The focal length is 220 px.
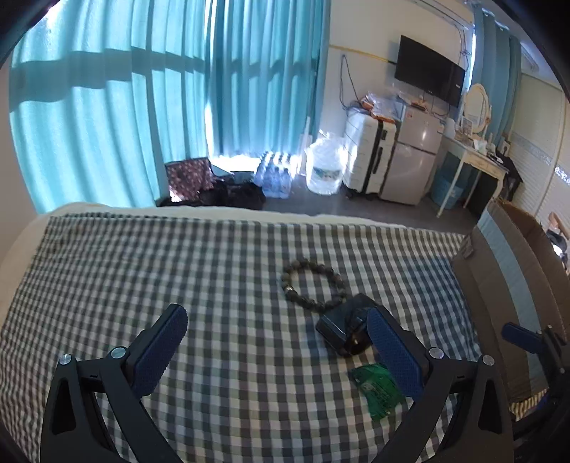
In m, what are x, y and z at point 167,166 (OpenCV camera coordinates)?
(-0.713, -0.513, 1.254)

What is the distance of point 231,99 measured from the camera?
1.525 m

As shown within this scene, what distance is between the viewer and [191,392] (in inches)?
6.55

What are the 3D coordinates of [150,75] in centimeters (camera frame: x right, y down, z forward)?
(-62.4, -84.0, 70.7)

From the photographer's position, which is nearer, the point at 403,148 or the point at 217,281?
the point at 217,281

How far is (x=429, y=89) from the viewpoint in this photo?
44.77 inches

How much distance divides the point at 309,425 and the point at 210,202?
123.8 centimetres

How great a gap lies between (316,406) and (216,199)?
1.253 metres

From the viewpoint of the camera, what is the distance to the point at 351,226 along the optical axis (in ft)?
1.050

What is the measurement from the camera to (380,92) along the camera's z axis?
1.318 m

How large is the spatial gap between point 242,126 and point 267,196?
2.472 ft

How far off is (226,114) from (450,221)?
2.195 meters

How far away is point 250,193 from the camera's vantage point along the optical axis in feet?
4.617

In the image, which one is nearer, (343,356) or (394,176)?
(343,356)

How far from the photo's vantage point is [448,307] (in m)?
0.237

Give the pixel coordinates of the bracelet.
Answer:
[312, 286]

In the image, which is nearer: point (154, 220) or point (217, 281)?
point (217, 281)

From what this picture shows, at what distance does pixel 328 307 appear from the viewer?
0.803 ft

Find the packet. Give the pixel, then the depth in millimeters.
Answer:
[378,391], 166 millimeters
